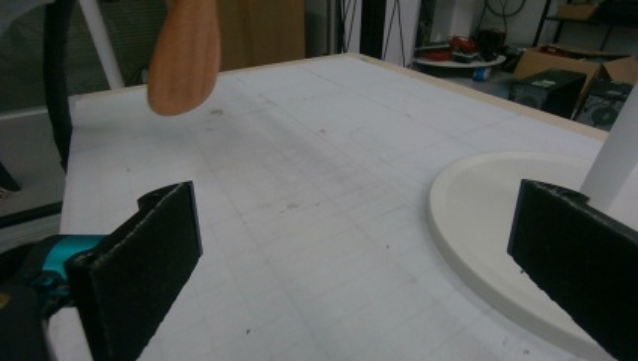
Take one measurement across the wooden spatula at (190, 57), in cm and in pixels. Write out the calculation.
Physical size ≈ 5.4 cm
Edge pixels: (152, 57), (220, 57)
Size in pixels = 220 − 152 = 68 px
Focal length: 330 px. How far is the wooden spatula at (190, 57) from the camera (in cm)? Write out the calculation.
Depth = focal length × physical size / size in pixels = 330 × 5.4 / 68 = 26.2 cm
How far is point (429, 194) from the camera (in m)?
0.26
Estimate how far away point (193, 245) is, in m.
0.08
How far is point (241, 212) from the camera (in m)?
0.26
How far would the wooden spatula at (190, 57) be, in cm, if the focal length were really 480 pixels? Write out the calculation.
Depth = focal length × physical size / size in pixels = 480 × 5.4 / 68 = 38.1 cm
